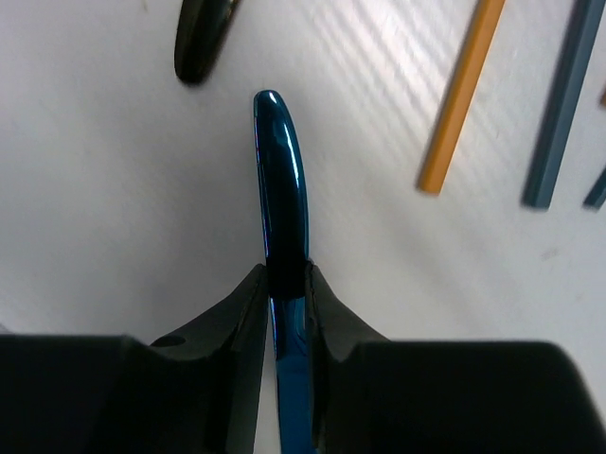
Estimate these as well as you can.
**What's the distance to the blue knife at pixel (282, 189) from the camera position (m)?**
0.132 m

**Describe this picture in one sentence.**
A dark gripper is positioned over a shiny blue utensil, possibly a knife, on a pale surface, with an orange stick and some dark bluish sticks lying nearby.

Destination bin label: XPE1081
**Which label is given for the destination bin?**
The destination bin's label is XPE1081.

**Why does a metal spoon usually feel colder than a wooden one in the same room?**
Metal conducts heat away from your hand faster than wood does.

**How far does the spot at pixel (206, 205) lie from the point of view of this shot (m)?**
0.140 m

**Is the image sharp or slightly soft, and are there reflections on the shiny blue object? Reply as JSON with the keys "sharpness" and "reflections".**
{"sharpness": "slightly soft", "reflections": true}

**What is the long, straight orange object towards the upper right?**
An orange stick, perhaps a chopstick

